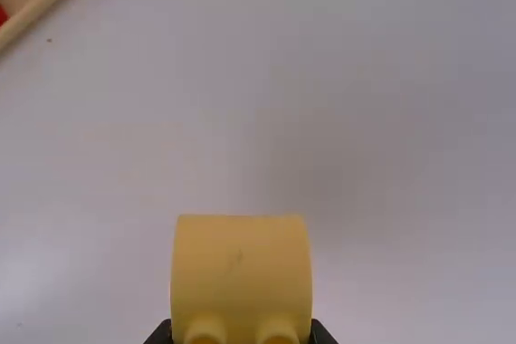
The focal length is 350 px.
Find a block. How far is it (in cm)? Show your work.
Location: (241, 286)
Edges: (172, 319), (310, 319)
Size in pixels = 310 − 172 = 138 px
Physical size ≈ 3.2 cm
Distance = focal length × physical size ÷ size in pixels = 350 × 3.2 ÷ 138 = 8.1 cm
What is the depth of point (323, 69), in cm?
15.9
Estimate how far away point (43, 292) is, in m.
0.20
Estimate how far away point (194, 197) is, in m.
0.18
